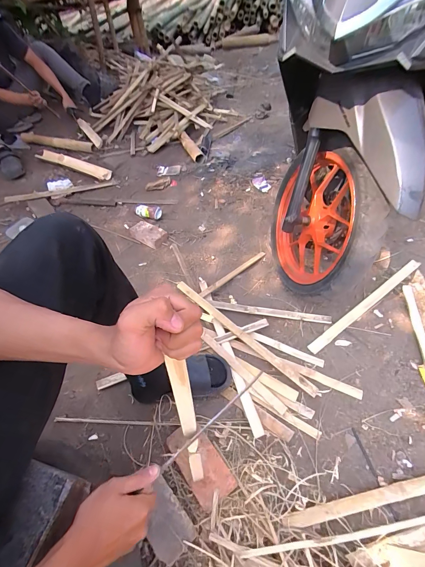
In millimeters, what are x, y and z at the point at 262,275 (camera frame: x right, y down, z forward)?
(183, -30, 1050)

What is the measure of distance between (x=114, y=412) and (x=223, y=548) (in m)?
0.390

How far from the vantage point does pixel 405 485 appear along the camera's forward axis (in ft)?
1.970

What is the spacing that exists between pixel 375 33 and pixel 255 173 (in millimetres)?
833

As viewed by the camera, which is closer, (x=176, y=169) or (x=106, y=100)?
(x=176, y=169)

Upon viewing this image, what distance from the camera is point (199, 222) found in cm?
125.7

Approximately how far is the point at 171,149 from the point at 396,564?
1924 millimetres

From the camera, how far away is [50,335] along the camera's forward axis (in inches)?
11.59

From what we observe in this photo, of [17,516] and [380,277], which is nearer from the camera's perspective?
[17,516]

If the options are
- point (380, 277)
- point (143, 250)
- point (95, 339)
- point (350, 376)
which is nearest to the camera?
point (95, 339)

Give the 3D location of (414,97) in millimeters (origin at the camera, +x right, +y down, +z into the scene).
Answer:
(431, -398, 609)

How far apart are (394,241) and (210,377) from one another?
2.941 ft

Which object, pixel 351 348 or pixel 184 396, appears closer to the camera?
pixel 184 396

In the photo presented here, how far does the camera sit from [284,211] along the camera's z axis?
40.27 inches

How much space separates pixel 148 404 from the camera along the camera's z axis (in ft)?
2.509

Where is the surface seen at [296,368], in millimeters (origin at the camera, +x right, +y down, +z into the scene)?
(238, 239, 805)

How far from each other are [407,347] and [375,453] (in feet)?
1.059

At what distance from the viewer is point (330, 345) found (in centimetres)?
84.9

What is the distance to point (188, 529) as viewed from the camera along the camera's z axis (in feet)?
1.867

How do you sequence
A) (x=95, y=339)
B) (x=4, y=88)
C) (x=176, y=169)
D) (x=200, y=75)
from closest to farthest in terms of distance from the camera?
1. (x=95, y=339)
2. (x=176, y=169)
3. (x=4, y=88)
4. (x=200, y=75)

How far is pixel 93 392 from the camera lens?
0.808 metres

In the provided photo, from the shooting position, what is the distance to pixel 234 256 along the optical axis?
44.04 inches

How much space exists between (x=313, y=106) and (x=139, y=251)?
80.1 centimetres
